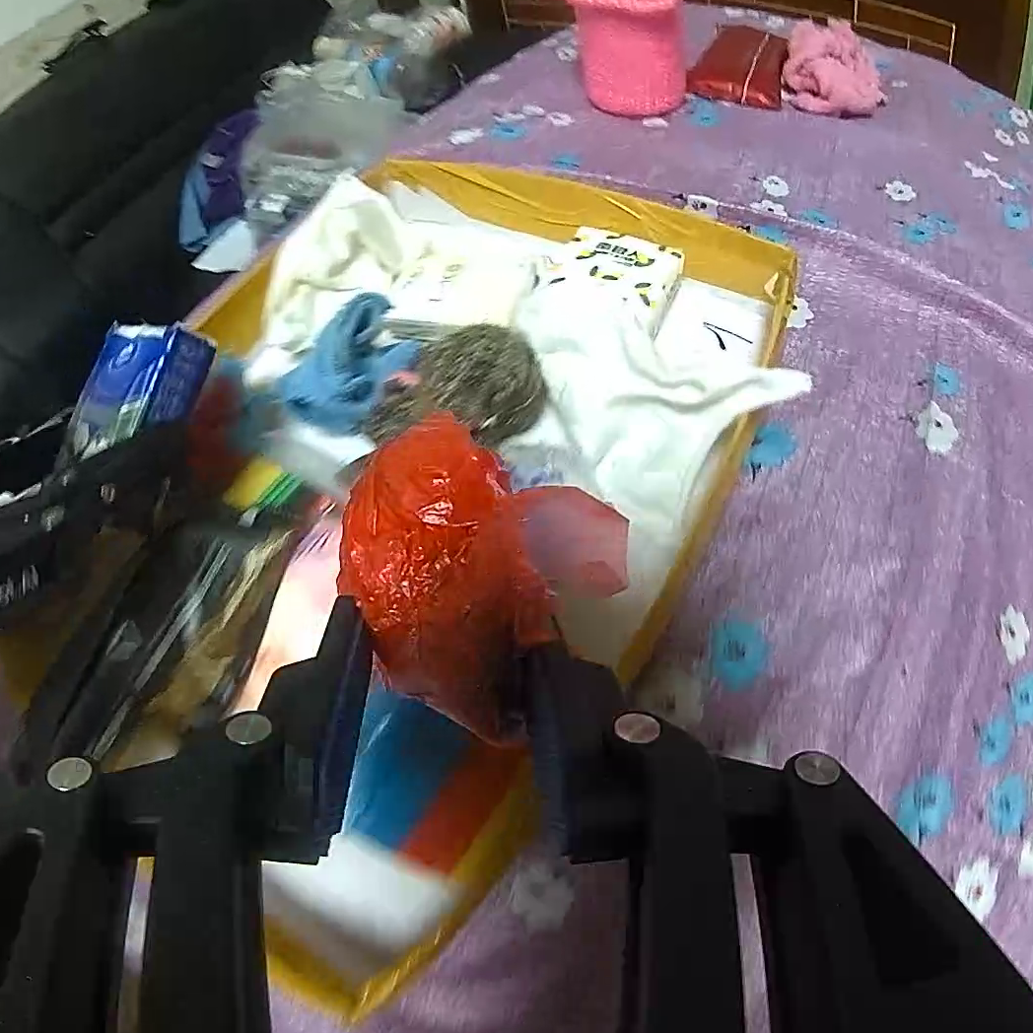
**Against the red plastic bag at (440, 577) as a reference, what is the depth of the purple flowered cloth at (954, 546) relative to the camera? Answer farther or closer.**
farther

**The red packet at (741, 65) stays put; to reach it, must the purple flowered cloth at (954, 546) move farther from the camera or closer to it?**
farther

**In the image, should the red plastic bag at (440, 577) move up or down to reach the red packet?**
up

